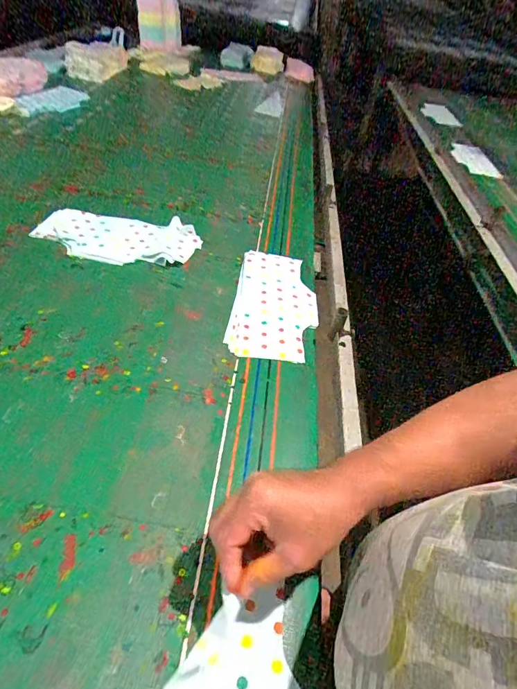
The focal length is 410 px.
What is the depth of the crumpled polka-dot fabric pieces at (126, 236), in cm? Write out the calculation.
Endpoints: (30, 232), (202, 244)
True size ~ 33.7 cm
Apparent size = sqrt((202 - 30)**2 + (244 - 232)**2) = 172 px
Depth = focal length * true size / apparent size = 410 * 33.7 / 172 = 80.3 cm
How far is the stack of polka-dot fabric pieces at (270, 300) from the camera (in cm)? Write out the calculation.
Endpoints: (289, 257), (264, 359)
True size ~ 18.3 cm
Apparent size = sqrt((289 - 264)**2 + (359 - 257)**2) = 105 px
Depth = focal length * true size / apparent size = 410 * 18.3 / 105 = 71.5 cm
